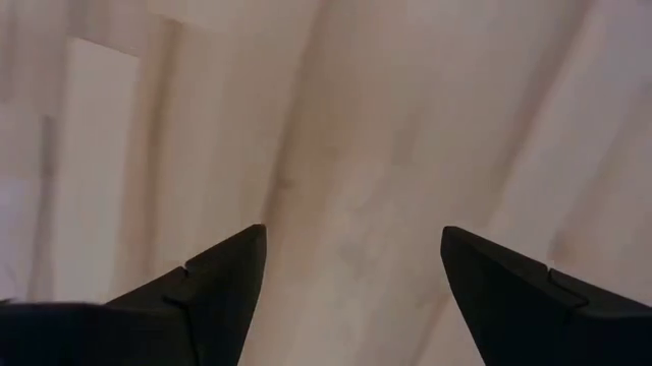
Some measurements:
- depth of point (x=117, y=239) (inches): 8.3
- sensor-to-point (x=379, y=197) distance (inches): 7.9
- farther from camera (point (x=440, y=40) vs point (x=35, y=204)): point (x=35, y=204)
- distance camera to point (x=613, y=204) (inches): 7.9
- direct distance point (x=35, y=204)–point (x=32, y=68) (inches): 3.3
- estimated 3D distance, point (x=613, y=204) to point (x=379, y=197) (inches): 5.7
